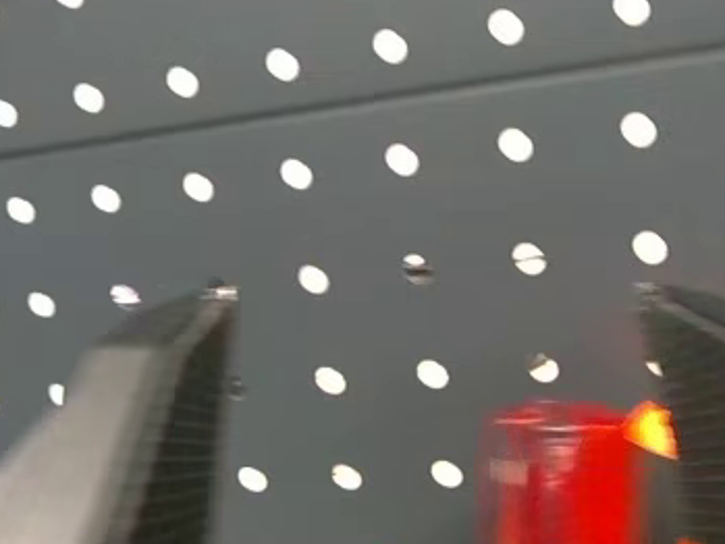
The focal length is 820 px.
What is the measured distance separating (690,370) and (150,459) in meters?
0.059

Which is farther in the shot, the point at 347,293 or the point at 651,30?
the point at 347,293

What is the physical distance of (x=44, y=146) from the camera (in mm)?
200

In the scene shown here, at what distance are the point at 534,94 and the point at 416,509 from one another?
0.096 meters

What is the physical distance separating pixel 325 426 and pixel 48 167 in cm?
9.2

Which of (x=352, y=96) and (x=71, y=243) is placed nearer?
(x=352, y=96)

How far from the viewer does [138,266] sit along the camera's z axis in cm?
20.0

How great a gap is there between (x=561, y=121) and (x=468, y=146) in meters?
0.020

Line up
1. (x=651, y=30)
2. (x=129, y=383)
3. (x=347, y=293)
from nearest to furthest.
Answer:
(x=129, y=383) → (x=651, y=30) → (x=347, y=293)

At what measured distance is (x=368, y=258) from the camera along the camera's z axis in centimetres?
18.4

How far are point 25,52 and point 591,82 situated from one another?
13.2 cm

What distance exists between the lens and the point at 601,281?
0.171m

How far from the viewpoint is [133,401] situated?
7.3cm

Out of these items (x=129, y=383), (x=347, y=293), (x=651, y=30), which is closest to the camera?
(x=129, y=383)

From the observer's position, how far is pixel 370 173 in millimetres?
180

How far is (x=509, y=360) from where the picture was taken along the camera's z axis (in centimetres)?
17.9

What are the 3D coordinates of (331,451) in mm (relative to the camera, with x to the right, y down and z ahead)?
(-7, 42, 194)

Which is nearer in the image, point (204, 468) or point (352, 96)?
point (204, 468)

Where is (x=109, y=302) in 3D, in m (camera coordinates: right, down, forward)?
(-0.062, 0.007, 0.203)

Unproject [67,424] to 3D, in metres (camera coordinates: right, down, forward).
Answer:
(-0.025, 0.013, 0.072)

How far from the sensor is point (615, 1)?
0.522 ft

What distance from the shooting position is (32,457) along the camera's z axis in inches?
2.72

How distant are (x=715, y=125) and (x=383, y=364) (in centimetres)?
8.6
